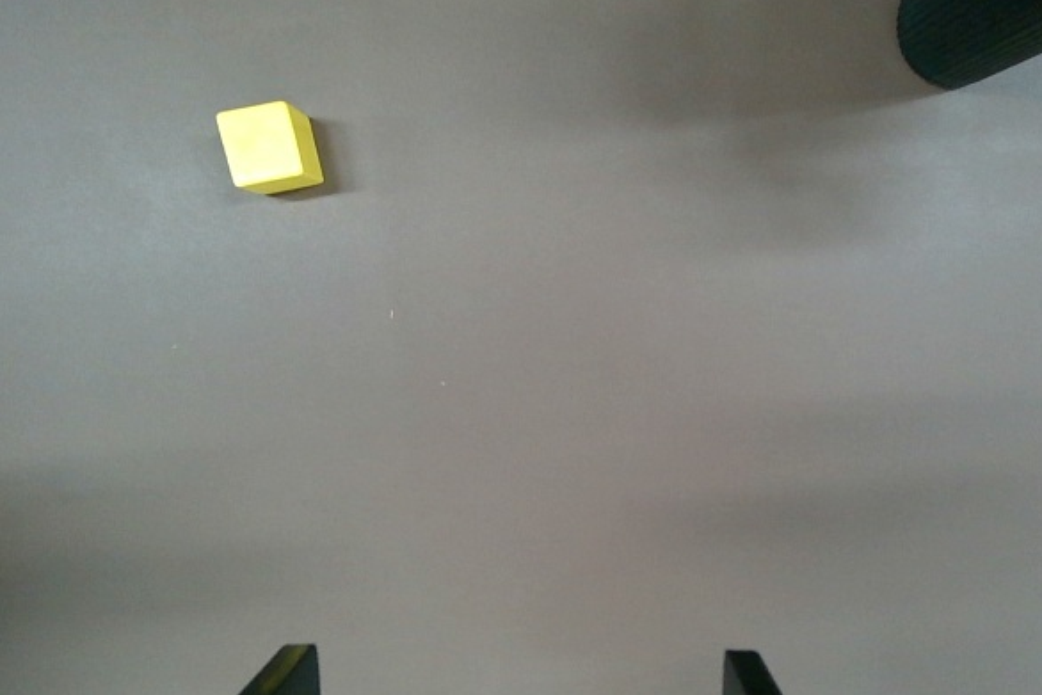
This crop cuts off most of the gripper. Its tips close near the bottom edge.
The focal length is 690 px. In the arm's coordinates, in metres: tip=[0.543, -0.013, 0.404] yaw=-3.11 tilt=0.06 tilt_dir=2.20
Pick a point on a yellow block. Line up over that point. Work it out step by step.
Yellow block: at (267, 137)
Spot straight below the gripper: (537, 406)
Gap right in the image: about -0.178 m
Gap up in the image: about 0.198 m
Image right, in the arm's axes = (cos(yaw), sin(yaw)) = (cos(-3.11), sin(-3.11)) = (-1.000, -0.032)
Image up, in the arm's axes = (-sin(yaw), cos(yaw)) = (0.032, -1.000)
Move = gap right * image right + gap up * image up = -0.178 * (-1.000, -0.032) + 0.198 * (0.032, -1.000) = (0.184, -0.192) m
Goal = tip + move = (0.543, -0.013) + (0.184, -0.192) = (0.727, -0.205) m
Length of the move = sqrt(0.184^2 + (-0.192)^2) = 0.266 m
Lined up to begin with (within 0.02 m)? 0.266 >= 0.02, so no
